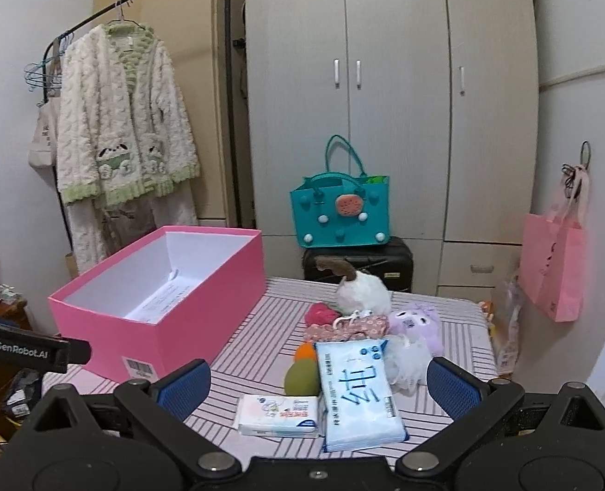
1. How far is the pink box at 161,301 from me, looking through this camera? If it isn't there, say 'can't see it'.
In camera coordinates, the pink box at 161,301 has a depth of 55.9 cm.
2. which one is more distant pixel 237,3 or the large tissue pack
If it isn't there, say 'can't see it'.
Ranking pixel 237,3 and the large tissue pack by depth, the farther comes out as pixel 237,3.
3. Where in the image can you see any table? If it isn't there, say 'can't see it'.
249,357
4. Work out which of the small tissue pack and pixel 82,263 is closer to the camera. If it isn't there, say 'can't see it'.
Comparing the small tissue pack and pixel 82,263, the smaller distance from the camera belongs to the small tissue pack.
